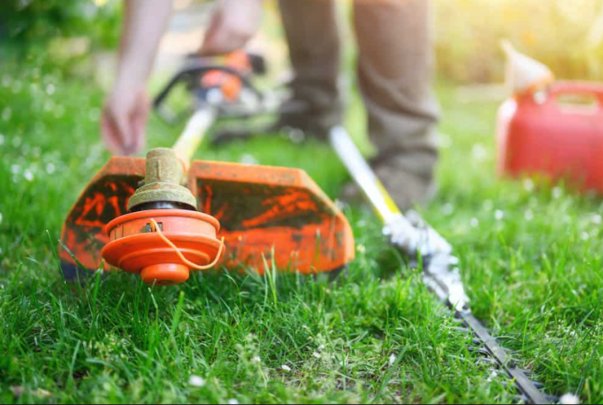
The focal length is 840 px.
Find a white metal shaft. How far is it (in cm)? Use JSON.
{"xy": [363, 173], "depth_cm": 116.7}
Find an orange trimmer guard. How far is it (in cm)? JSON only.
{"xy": [224, 197], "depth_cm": 89.0}
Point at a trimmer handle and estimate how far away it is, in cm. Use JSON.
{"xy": [213, 79], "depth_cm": 166.7}
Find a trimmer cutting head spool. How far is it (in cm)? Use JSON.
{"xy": [162, 228], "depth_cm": 76.1}
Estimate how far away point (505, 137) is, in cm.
138.2
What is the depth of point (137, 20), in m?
0.997
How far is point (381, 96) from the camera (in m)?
1.262
